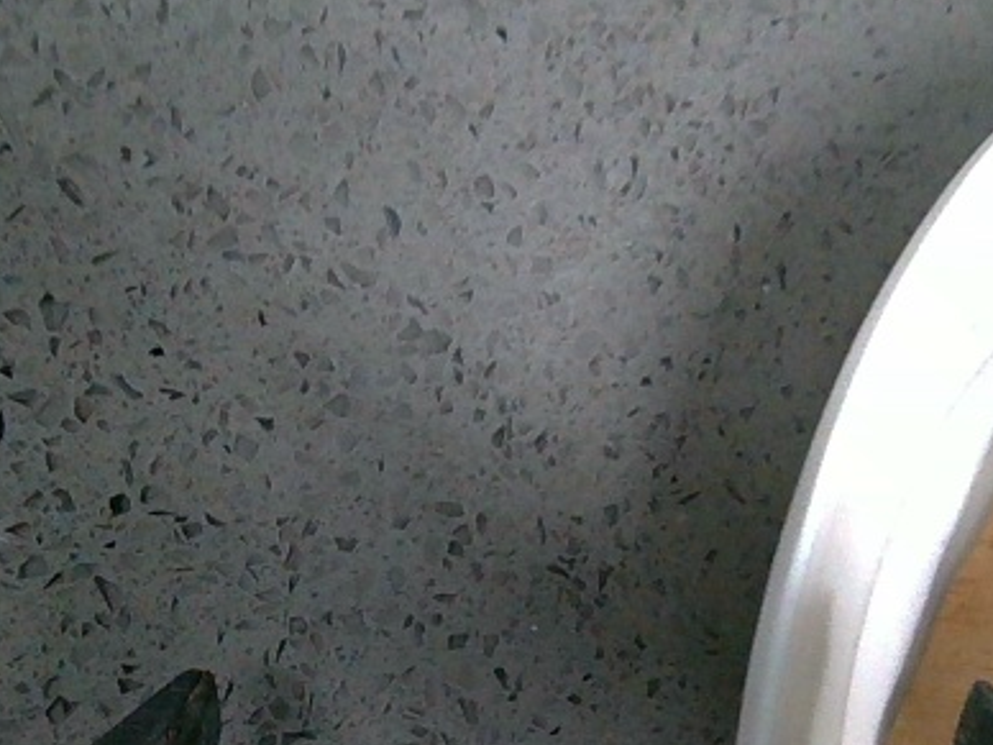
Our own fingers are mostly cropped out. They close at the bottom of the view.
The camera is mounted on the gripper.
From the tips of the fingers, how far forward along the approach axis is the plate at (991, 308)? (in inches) 1.8in
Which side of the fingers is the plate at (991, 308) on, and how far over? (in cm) right 5.5cm
